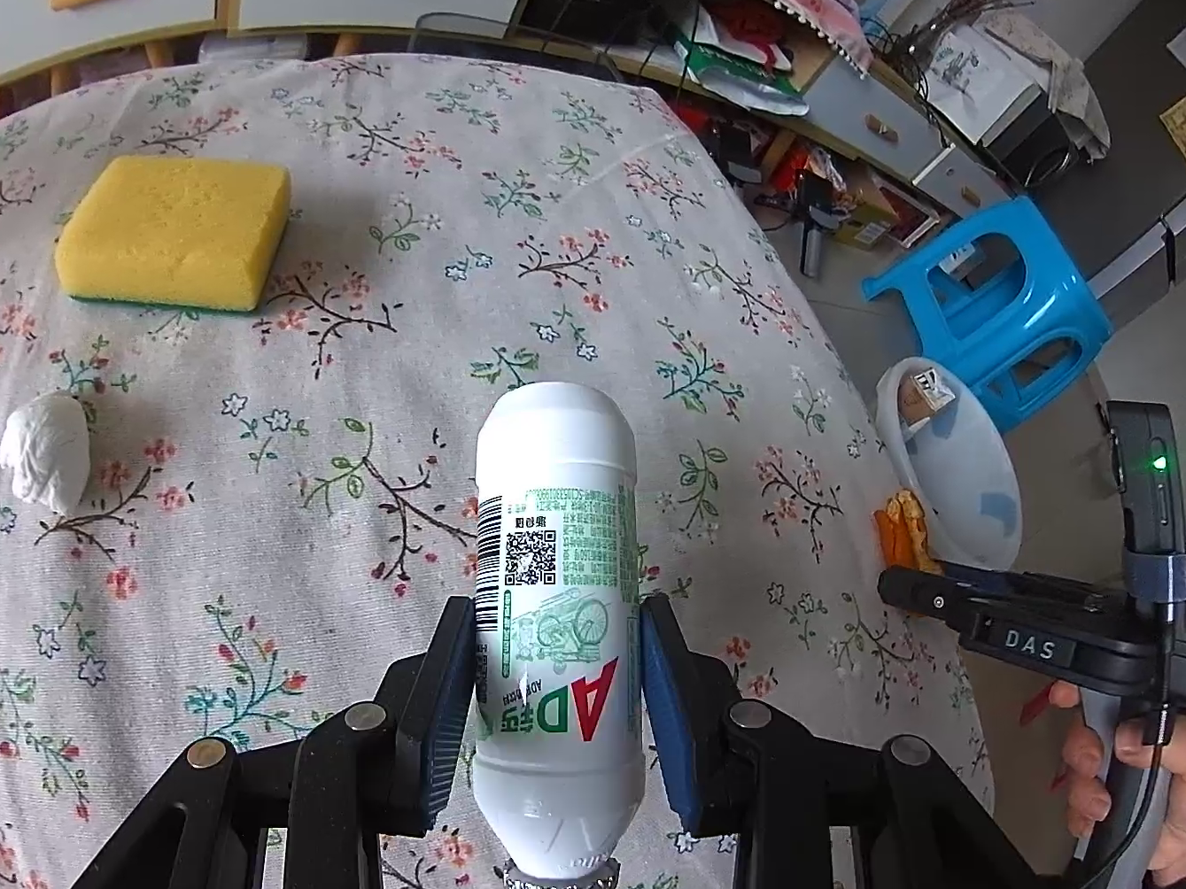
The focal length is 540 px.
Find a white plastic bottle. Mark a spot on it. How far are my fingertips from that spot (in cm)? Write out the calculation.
Where the fingertips would meet: pixel (560, 615), depth ~ 13.1 cm
White plastic bottle: pixel (560, 769), depth ~ 9.0 cm
Forward = object depth - fingertip depth = 9.0 - 13.1 = -4.1 cm
Right of the fingertips ~ 0.0 cm
Down from the fingertips ~ 2.0 cm
Straight-line distance = sqrt(forward**2 + right**2 + down**2) = sqrt((-4.1)**2 + 0.0**2 + 2.0**2) = 4.6 cm
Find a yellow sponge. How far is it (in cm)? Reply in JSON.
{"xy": [161, 230], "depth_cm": 14.2}
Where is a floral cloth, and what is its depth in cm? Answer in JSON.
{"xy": [269, 534], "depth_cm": 15.4}
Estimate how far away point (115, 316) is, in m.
0.153
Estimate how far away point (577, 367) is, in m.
0.224
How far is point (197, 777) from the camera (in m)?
0.056
